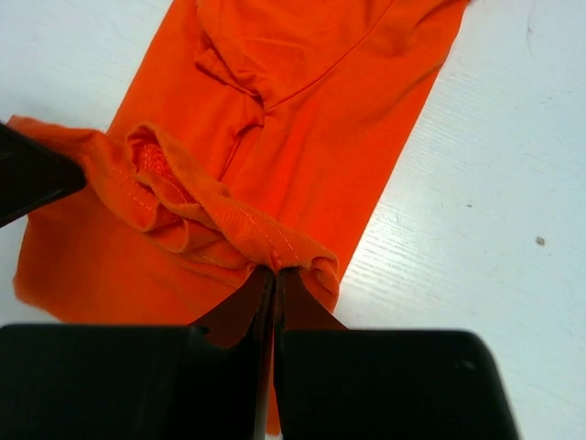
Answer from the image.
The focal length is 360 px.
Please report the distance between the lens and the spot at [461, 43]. Its depth is about 26.8 cm.
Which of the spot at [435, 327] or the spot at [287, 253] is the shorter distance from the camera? The closer one is the spot at [287, 253].
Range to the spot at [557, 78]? 26.3 cm.
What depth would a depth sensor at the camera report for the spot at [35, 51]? Looks like 27.4 cm.
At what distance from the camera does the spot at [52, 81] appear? The spot at [52, 81] sits about 27.1 cm away.
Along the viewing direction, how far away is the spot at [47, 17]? 27.7 cm, roughly.
